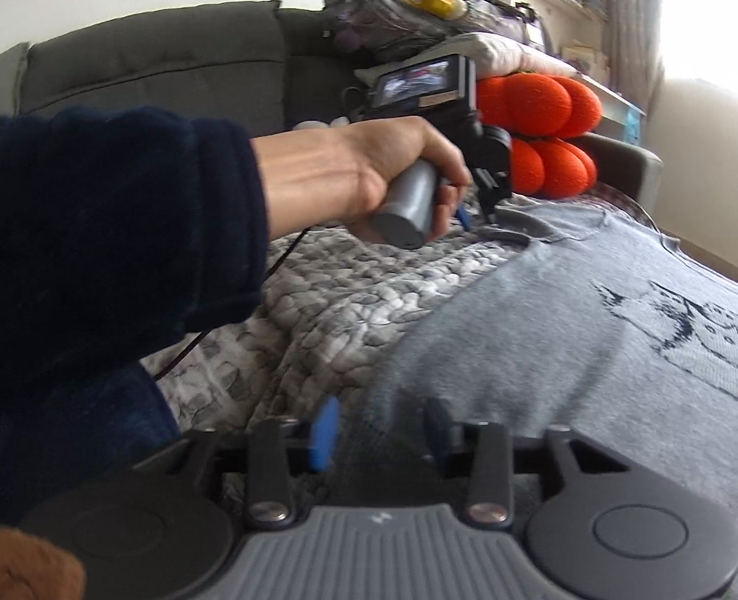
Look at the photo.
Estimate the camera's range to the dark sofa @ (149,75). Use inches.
About 20.5 in.
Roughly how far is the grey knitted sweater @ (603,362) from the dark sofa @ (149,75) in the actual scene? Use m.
About 0.791 m.
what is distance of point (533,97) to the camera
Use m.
About 0.524 m.
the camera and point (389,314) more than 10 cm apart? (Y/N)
Y.
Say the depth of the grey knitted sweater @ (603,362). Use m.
About 0.190 m.
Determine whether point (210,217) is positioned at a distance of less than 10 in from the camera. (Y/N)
Y.
